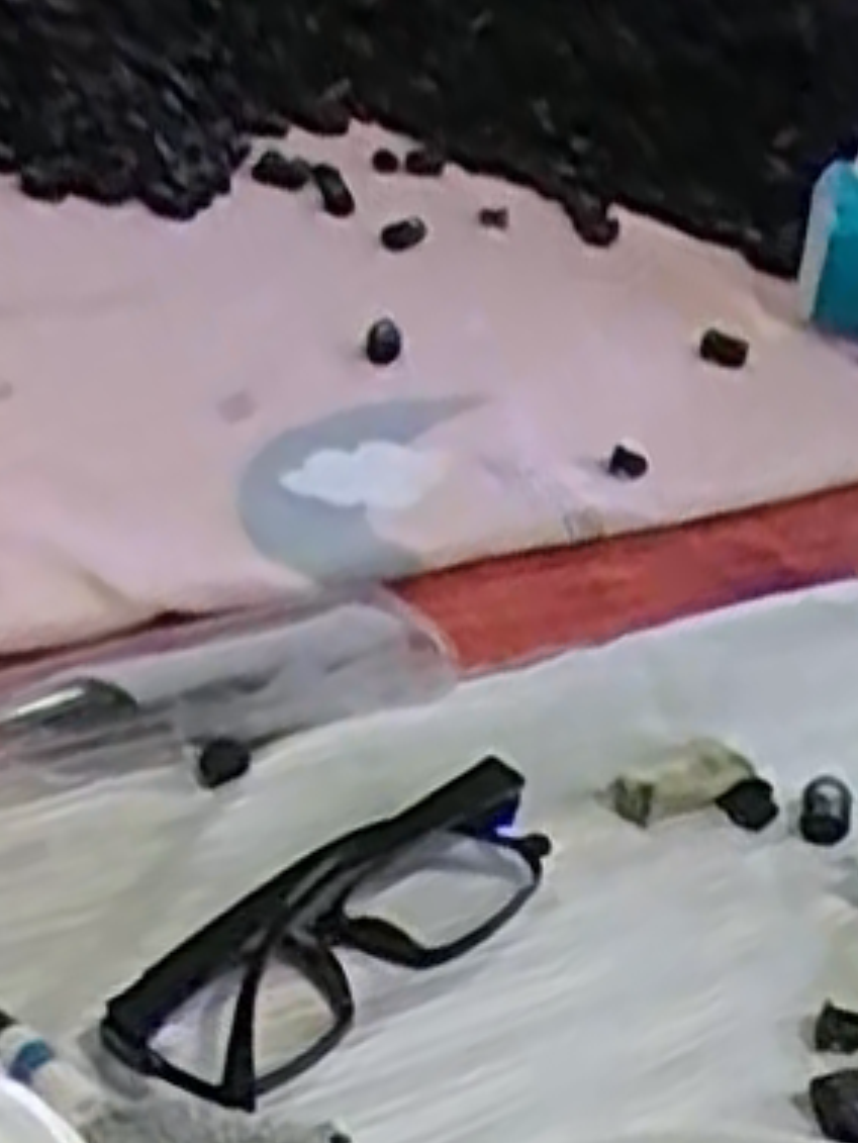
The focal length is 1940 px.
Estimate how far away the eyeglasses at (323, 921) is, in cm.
47.7
